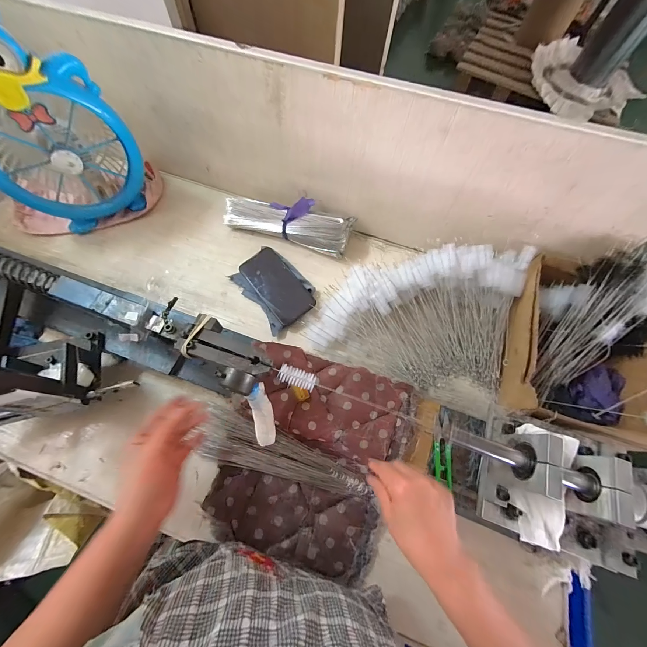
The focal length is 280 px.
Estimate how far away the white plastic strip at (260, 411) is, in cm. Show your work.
Edges: (255, 384), (270, 445)
Real span parallel to the image plane ≈ 8.2 cm
Span in the image = sqrt((270 - 255)^2 + (445 - 384)^2) = 63 px
Depth = focal length * real span / span in the image = 280 * 8.2 / 63 = 36.4 cm
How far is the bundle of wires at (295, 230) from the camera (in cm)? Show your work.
Edges: (223, 214), (348, 239)
Real span parallel to the image plane ≈ 26.1 cm
Span in the image = sqrt((348 - 223)^2 + (239 - 214)^2) = 127 px
Depth = focal length * real span / span in the image = 280 * 26.1 / 127 = 57.5 cm
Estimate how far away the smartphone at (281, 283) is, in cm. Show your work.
Edges: (256, 253), (301, 317)
Real span parallel to the image plane ≈ 15.0 cm
Span in the image = sqrt((301 - 256)^2 + (317 - 253)^2) = 78 px
Depth = focal length * real span / span in the image = 280 * 15.0 / 78 = 53.8 cm
